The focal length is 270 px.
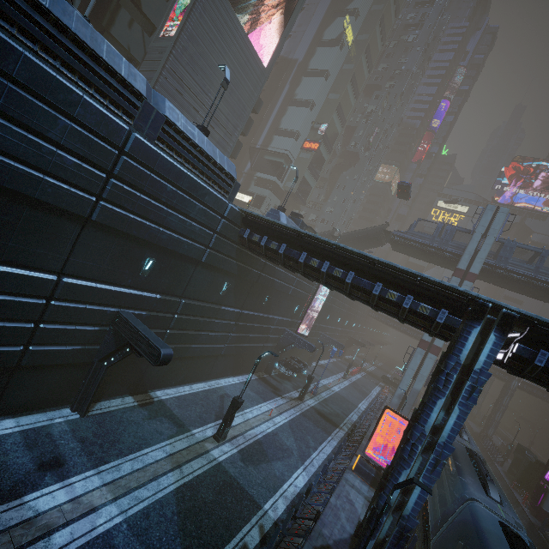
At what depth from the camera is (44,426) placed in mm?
10938

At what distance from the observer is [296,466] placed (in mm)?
15961

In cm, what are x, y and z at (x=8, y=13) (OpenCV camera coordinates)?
(-688, -675, 709)

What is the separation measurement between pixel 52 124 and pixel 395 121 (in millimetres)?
78379

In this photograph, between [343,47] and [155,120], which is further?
[343,47]

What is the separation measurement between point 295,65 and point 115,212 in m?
56.7

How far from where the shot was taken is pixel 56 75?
794cm

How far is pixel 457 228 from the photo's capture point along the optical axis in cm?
3316

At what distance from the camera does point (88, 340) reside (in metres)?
11.8

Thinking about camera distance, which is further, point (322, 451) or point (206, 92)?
point (206, 92)

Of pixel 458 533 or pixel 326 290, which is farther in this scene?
pixel 326 290

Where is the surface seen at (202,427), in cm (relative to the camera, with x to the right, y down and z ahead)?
(-401, 857, 1536)

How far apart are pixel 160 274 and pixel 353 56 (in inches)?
2272

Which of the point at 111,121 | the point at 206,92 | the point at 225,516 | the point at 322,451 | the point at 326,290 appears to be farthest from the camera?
the point at 326,290

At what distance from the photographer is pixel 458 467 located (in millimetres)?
15398

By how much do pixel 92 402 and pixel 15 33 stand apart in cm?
1412

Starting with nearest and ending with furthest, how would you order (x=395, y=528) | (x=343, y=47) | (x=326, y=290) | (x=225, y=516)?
(x=395, y=528), (x=225, y=516), (x=326, y=290), (x=343, y=47)

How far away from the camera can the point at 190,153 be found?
42.5 feet

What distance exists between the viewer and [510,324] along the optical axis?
32.7 ft

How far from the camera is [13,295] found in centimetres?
923

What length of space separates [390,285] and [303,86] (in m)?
51.6

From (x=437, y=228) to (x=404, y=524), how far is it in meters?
32.2

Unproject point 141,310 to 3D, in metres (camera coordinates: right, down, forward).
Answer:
(-6.57, 1.77, 13.62)
